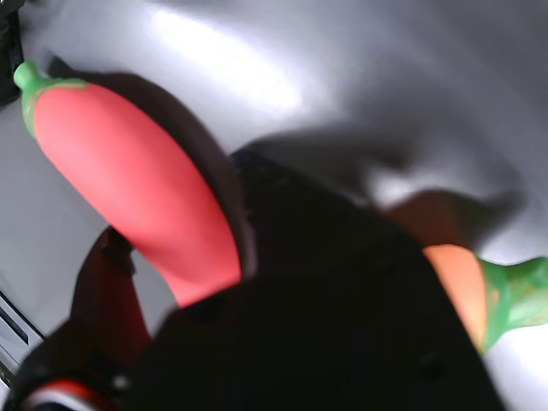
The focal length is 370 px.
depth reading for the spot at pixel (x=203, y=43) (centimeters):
6.7
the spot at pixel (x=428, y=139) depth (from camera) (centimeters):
6.9
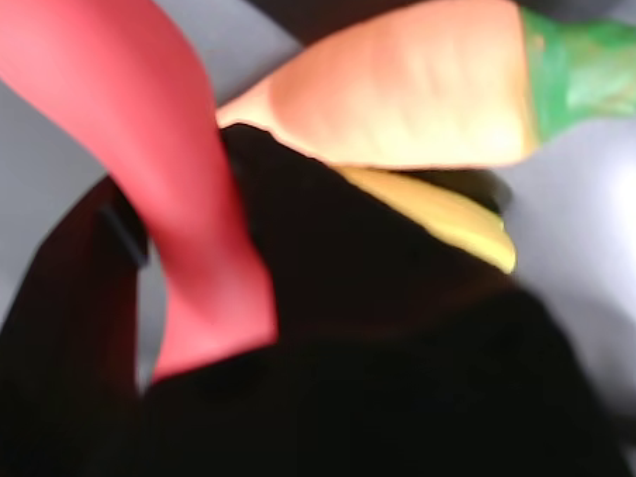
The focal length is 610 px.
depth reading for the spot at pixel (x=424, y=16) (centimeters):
14.0
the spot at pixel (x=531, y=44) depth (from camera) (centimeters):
12.8
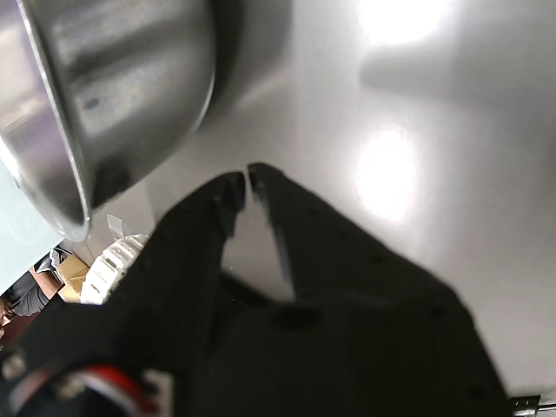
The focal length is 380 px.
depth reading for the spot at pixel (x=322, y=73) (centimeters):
15.9
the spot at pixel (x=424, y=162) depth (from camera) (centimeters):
15.5
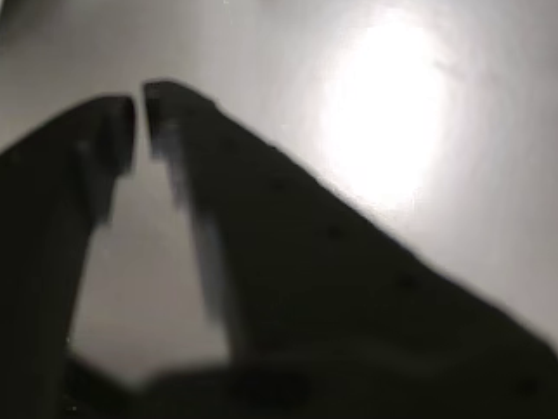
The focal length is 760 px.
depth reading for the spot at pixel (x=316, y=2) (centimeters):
13.7
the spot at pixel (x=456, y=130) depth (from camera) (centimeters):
14.0
